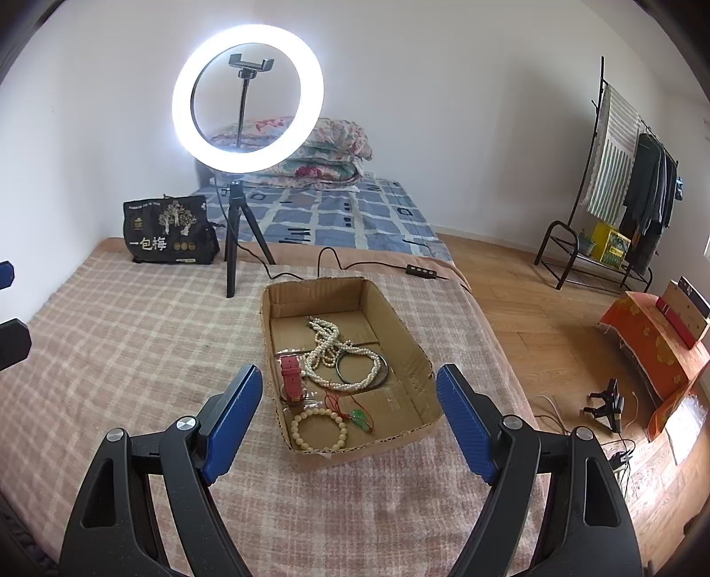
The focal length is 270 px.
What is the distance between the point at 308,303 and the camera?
420mm

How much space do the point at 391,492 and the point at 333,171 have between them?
113.7 cm

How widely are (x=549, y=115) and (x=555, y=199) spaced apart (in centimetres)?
63.6

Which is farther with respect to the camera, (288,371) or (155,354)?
(155,354)

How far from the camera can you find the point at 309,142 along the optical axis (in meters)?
0.976

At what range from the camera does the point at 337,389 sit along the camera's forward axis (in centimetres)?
32.0

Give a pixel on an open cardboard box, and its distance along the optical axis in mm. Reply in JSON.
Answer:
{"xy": [402, 356], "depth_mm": 341}

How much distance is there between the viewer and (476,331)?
439 mm

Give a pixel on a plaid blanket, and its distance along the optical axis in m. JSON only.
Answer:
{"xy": [133, 345], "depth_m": 0.318}

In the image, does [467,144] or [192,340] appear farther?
[467,144]

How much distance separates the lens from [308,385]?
12.68 inches

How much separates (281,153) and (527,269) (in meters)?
1.705

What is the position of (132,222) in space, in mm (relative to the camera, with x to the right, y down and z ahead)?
(-483, -161, 453)

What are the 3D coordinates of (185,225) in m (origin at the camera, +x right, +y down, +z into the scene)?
(-0.338, -0.143, 0.477)

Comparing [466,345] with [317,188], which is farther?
[317,188]

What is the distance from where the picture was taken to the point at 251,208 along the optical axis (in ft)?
2.778

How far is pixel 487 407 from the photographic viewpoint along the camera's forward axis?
7.8 cm

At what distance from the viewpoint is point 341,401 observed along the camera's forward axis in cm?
30.5

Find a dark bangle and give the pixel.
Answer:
[386,370]

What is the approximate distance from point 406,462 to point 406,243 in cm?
60.1
